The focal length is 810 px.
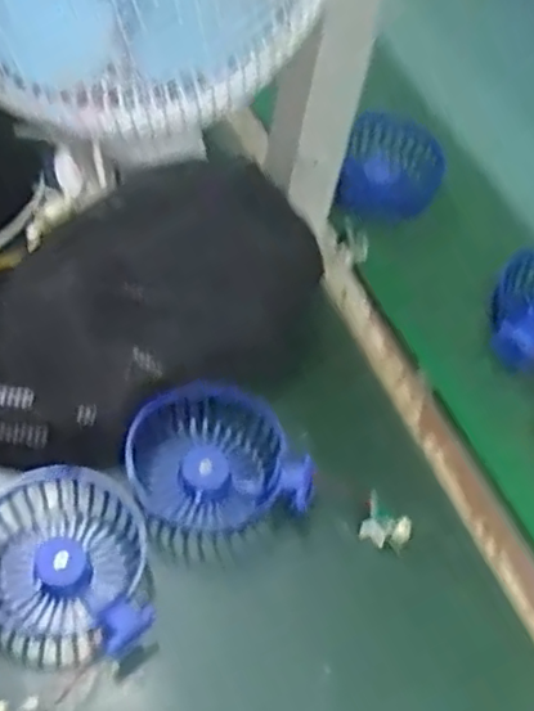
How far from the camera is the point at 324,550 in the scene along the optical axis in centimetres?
44.6

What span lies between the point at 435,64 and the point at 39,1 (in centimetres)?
53.3

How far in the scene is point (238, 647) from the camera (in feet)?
1.384

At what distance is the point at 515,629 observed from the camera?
1.413 feet

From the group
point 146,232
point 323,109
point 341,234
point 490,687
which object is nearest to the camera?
point 490,687

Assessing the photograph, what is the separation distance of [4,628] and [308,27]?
14.27 inches

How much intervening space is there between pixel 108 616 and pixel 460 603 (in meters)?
0.192

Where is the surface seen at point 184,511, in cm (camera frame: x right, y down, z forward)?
(-4.7, 8.9, 44.9)

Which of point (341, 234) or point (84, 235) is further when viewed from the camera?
point (341, 234)

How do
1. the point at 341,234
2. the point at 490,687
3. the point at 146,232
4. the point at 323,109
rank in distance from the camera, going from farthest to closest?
the point at 341,234, the point at 323,109, the point at 146,232, the point at 490,687

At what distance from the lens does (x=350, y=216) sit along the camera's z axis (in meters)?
0.614

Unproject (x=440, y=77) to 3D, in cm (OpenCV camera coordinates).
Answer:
(17.1, -27.2, 86.2)

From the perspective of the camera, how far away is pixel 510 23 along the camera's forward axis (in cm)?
85.7

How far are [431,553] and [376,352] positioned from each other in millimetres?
141

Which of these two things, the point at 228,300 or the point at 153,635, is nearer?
the point at 153,635

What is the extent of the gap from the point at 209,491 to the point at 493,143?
62.7cm

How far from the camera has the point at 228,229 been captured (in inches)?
18.57

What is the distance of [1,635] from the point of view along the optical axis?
15.97 inches

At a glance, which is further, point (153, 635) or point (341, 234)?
point (341, 234)

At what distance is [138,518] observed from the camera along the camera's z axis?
43.3 centimetres

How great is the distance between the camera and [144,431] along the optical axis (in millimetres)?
461

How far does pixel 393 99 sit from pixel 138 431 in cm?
54.7

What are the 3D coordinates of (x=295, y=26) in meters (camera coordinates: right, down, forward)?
(0.014, -0.175, 0.464)
